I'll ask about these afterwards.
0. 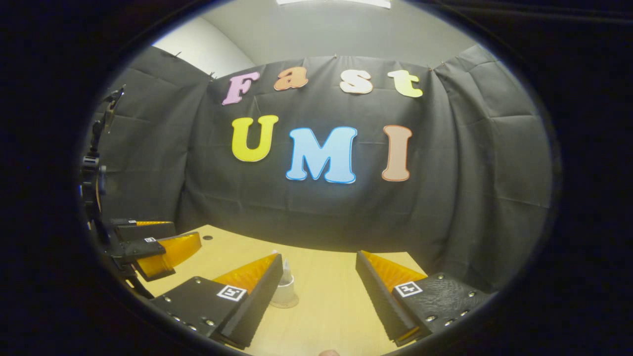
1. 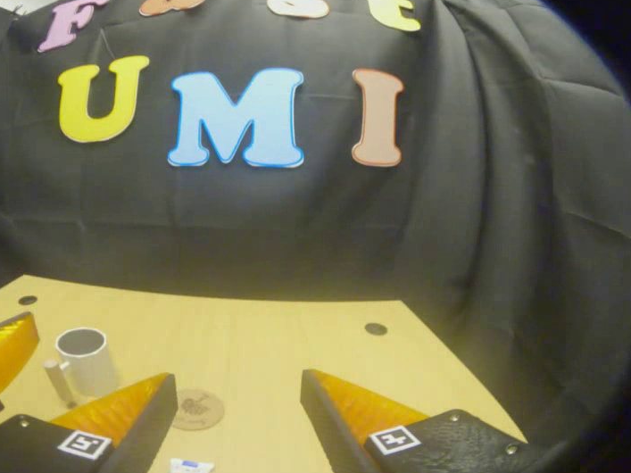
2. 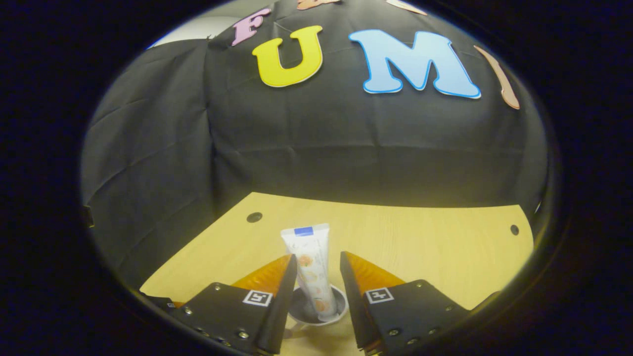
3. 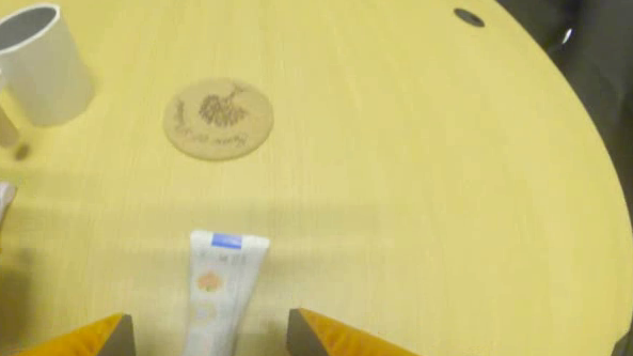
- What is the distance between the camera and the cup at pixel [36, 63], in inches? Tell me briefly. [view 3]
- I'd estimate 7.0 inches.
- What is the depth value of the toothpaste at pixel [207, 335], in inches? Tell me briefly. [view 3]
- The depth is 6.9 inches.
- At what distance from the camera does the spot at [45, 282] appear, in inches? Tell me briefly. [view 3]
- Around 6.8 inches.
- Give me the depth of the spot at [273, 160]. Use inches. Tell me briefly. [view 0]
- Around 32.9 inches.
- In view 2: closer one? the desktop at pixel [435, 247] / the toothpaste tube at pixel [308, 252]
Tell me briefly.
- Should be the toothpaste tube.
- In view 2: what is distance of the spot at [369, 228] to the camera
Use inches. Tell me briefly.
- The spot at [369, 228] sits about 14.3 inches away.
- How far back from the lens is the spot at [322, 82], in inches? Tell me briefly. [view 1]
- The spot at [322, 82] sits about 26.8 inches away.
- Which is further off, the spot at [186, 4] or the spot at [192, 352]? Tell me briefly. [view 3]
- The spot at [186, 4] is the farther one.
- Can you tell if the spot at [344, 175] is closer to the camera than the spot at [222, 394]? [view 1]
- no
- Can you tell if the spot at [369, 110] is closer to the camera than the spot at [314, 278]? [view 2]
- no
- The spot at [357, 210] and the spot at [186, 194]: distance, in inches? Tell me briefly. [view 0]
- About 49.5 inches apart.
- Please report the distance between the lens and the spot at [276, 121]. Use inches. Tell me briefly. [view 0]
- I'd estimate 32.9 inches.
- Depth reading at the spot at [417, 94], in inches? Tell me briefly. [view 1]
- About 28.6 inches from the camera.
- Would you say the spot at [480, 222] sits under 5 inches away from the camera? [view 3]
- no
